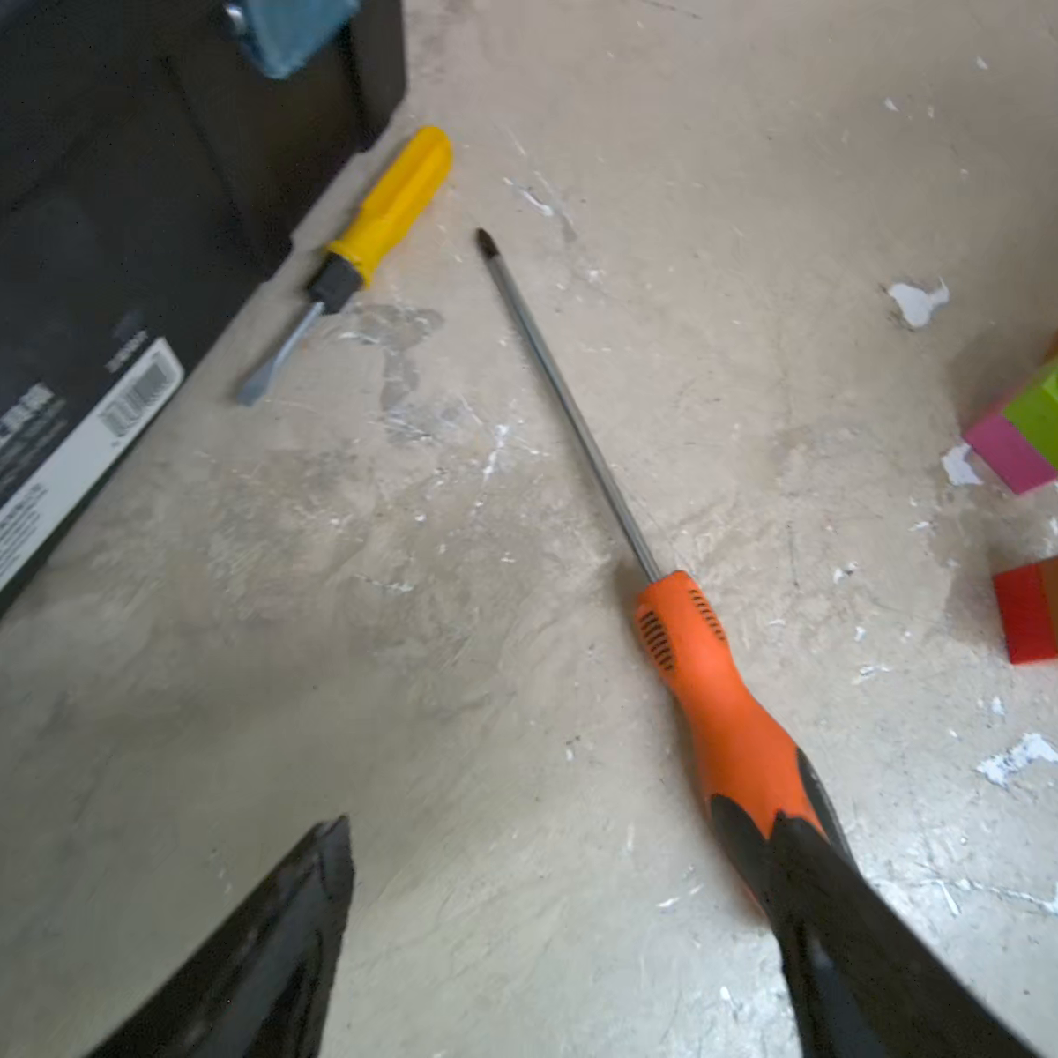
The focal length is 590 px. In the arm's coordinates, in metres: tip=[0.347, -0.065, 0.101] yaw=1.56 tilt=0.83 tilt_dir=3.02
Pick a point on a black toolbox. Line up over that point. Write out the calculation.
Black toolbox: at (25, 185)
Going straight down, the gripper lands at: (534, 807)
Offset right in the picture ≈ -0.109 m
Offset up in the picture ≈ 0.115 m
Picture right, in the arm's axes = (cos(yaw), sin(yaw)) = (cos(1.56), sin(1.56)) = (0.011, 1.000)
Picture up, in the arm's axes = (-sin(yaw), cos(yaw)) = (-1.000, 0.011)
Move = offset right × picture right + offset up × picture up = -0.109 × (0.011, 1.000) + 0.115 × (-1.000, 0.011) = (-0.116, -0.108) m
Goal = tip + move = (0.347, -0.065) + (-0.116, -0.108) = (0.231, -0.173) m
Distance to move = √((-0.116)² + (-0.108)²) = 0.158 m
Already lined up (within 0.02 m)? 0.158 ≥ 0.02, so no
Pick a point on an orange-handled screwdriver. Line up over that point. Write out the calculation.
Orange-handled screwdriver: at (760, 784)
Going straight down, the gripper lands at: (534, 807)
Offset right in the picture ≈ 0.060 m
Offset up in the picture ≈ 0.007 m
Picture right, in the arm's axes = (cos(yaw), sin(yaw)) = (cos(1.56), sin(1.56)) = (0.011, 1.000)
Picture up, in the arm's axes = (-sin(yaw), cos(yaw)) = (-1.000, 0.011)
Move = offset right × picture right + offset up × picture up = 0.060 × (0.011, 1.000) + 0.007 × (-1.000, 0.011) = (-0.006, 0.060) m
Goal = tip + move = (0.347, -0.065) + (-0.006, 0.060) = (0.341, -0.005) m
Distance to move = √((-0.006)² + 0.060²) = 0.060 m
Already lined up (within 0.02 m)? 0.060 ≥ 0.02, so no
